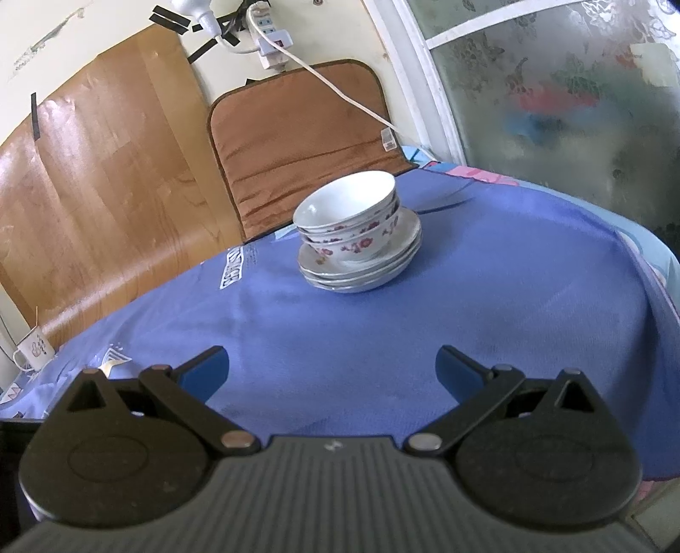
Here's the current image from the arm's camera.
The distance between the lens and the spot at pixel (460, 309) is 8.1 in.
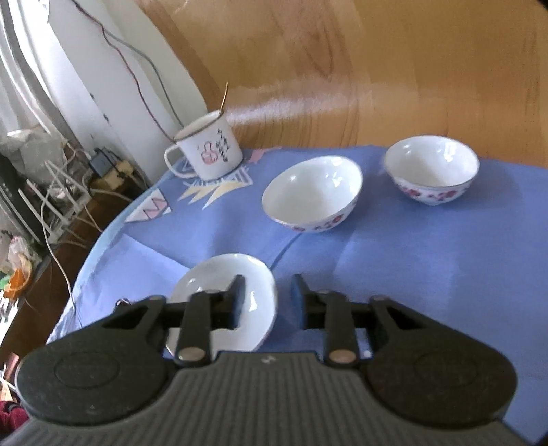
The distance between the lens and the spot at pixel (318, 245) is 8.6 in.
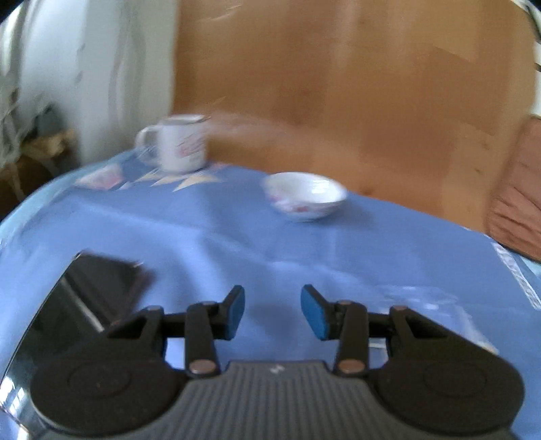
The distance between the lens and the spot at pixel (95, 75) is 13.9 in.
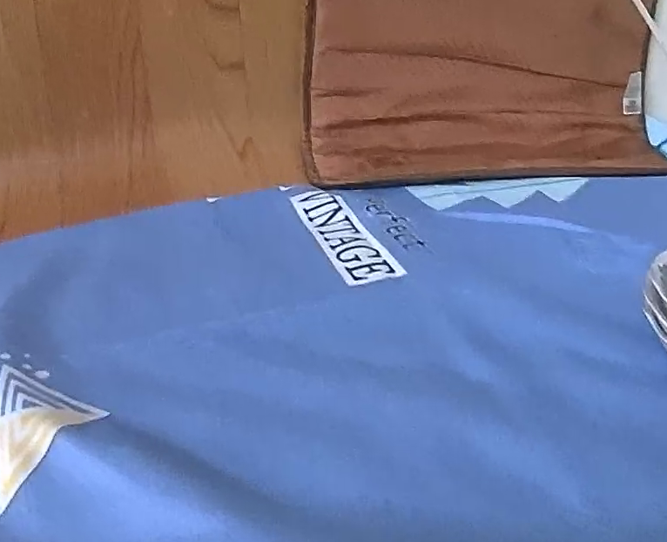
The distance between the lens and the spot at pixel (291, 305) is 13.8 in.
